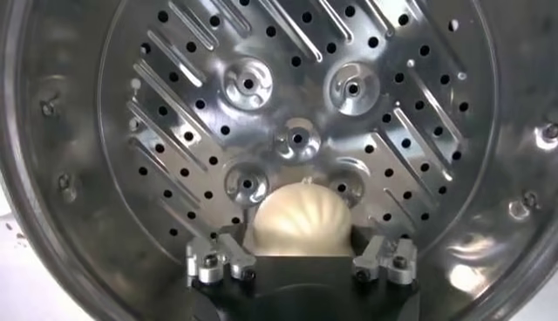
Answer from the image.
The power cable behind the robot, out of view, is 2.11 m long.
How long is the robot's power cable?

The power cable is 2.11 m long.

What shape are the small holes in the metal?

The small holes are round.

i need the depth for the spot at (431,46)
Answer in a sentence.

Its depth is about 8 inches.

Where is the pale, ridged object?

It is between the gripper's two jaws, inside the metal pot.

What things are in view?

A pale bun-like object, a metal pot with a perforated plate, and a gripper.

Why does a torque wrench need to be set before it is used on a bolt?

It is set so that the bolt is tightened to the right amount and not too much.

